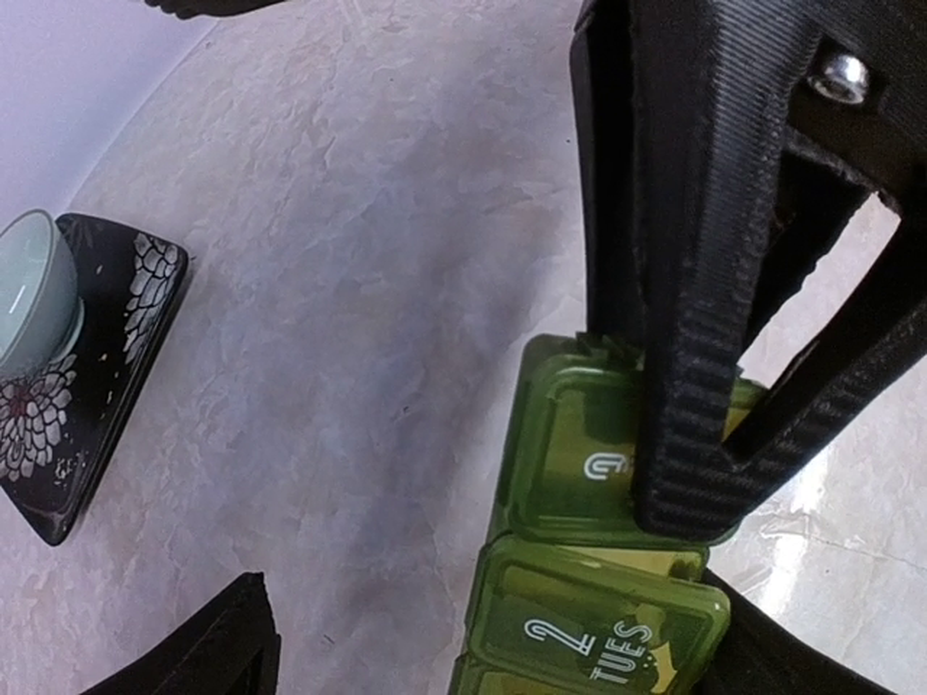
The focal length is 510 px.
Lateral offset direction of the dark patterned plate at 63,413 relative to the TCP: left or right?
left
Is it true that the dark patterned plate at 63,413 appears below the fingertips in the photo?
no
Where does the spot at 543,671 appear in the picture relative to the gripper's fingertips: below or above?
below
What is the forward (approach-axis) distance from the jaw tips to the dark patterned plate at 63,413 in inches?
roughly 5.9 in
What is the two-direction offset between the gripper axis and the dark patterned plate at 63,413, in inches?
10.1 in to the left and 2.4 in down
